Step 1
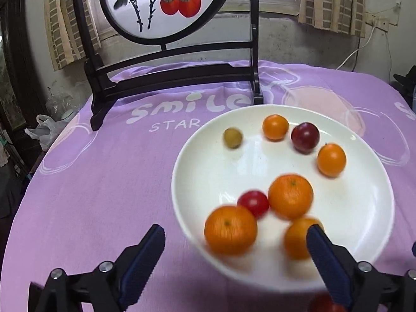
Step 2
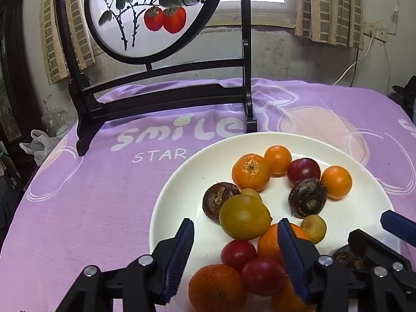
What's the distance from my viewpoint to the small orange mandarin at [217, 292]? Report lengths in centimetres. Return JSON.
{"estimate_cm": 11.5}
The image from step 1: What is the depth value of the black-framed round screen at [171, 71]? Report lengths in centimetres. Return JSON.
{"estimate_cm": 34.0}
